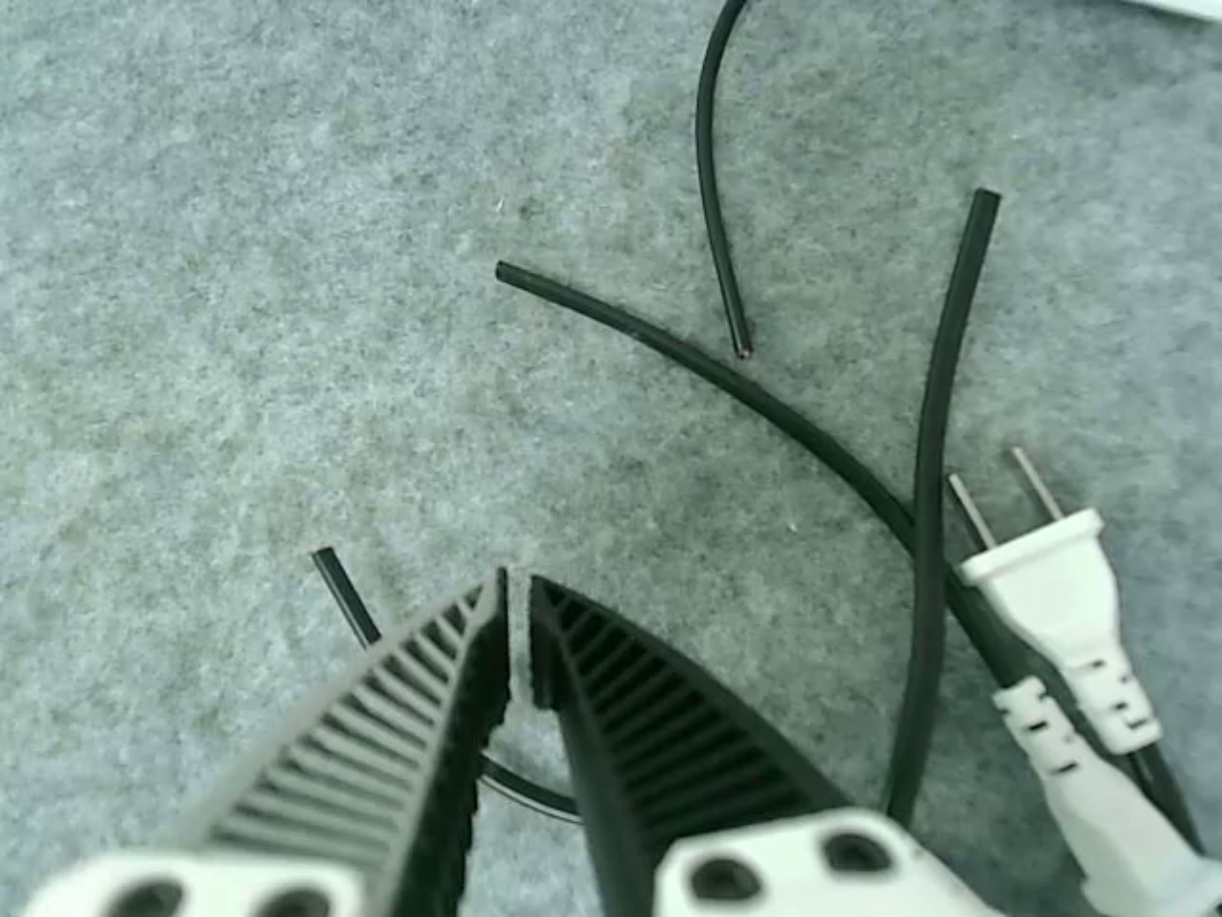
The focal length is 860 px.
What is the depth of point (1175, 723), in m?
0.141
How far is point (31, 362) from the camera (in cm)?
18.6
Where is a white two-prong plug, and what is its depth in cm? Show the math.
Pixel: (1049, 583)
Endpoints: (1021, 637), (1107, 562)
Size in pixels = √((1107 − 1021)² + (637 − 562)²) = 114 px
True size ≈ 1.8 cm
Depth = focal length × true size ÷ size in pixels = 860 × 1.8 ÷ 114 = 13.6 cm
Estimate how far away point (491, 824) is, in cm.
15.5
